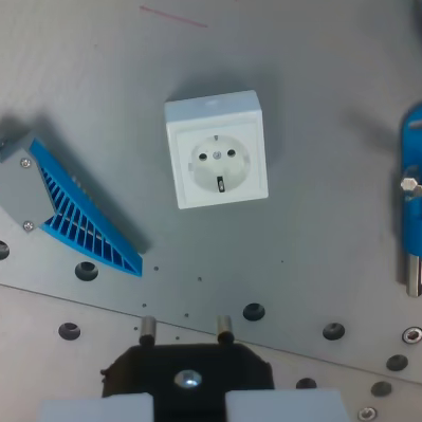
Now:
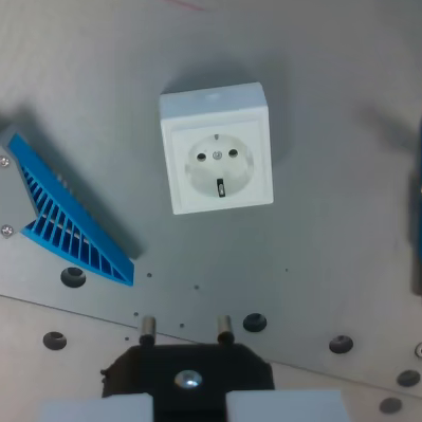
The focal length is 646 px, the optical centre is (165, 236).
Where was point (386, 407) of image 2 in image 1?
[377, 391]
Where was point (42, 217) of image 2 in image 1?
[59, 215]
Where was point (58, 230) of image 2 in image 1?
[73, 226]
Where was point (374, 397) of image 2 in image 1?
[366, 381]
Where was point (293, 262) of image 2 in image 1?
[288, 254]
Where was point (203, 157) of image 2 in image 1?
[204, 156]
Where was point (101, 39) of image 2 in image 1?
[111, 53]
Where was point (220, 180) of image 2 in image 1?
[220, 177]
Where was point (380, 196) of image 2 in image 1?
[365, 192]
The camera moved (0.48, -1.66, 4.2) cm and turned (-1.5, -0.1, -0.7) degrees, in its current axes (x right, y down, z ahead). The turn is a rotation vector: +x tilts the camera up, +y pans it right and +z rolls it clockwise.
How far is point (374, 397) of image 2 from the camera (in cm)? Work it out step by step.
Same point in image 1: (366, 381)
Lens distortion: small
Corrected for the turn = (366, 381) rotated by (1.5, 0.1, 0.7) degrees = (364, 366)
Disparity in y = 366 - 397 = -31 px
Pixels from centre = 366 - 236 = 130 px
Depth = (focal length * move down - pixels from centre * move ahead) / disparity = (646 * (-1.66) - 130 * 4.2) / (-31) = (-1072.36 - 546) / (-31) = -1618.36 / (-31) = 52.2 cm
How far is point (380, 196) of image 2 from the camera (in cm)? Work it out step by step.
Same point in image 1: (365, 192)
Lens distortion: small
Corrected for the turn = (365, 192) rotated by (1.5, 0.1, 0.7) degrees = (367, 177)
Disparity in y = 177 - 196 = -19 px
Pixels from centre = 177 - 236 = -59 px
Depth = (focal length * move down - pixels from centre * move ahead) / disparity = (646 * (-1.66) - (-59) * 4.2) / (-19) = (-1072.36 - (-247.8)) / (-19) = -824.56 / (-19) = 43.4 cm
